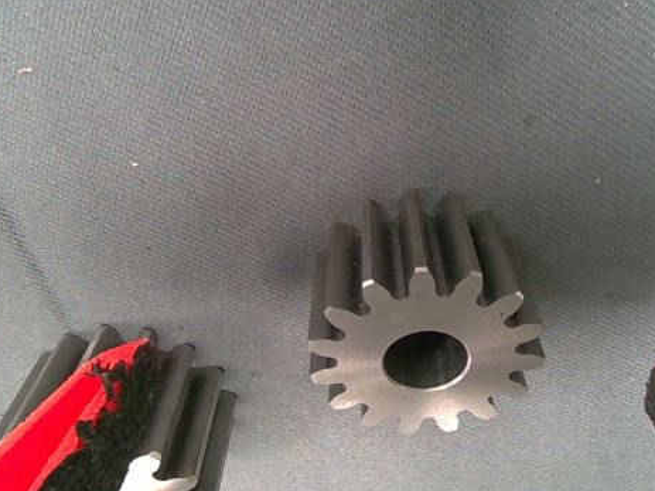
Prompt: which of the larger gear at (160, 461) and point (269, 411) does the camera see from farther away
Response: point (269, 411)

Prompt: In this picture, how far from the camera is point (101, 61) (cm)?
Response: 9.4 centimetres

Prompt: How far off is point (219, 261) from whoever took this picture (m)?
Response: 0.118 metres

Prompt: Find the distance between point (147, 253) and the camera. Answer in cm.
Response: 11.8 centimetres

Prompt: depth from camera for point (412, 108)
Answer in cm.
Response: 9.8 centimetres

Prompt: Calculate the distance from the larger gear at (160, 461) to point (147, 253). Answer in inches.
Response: 1.7 inches

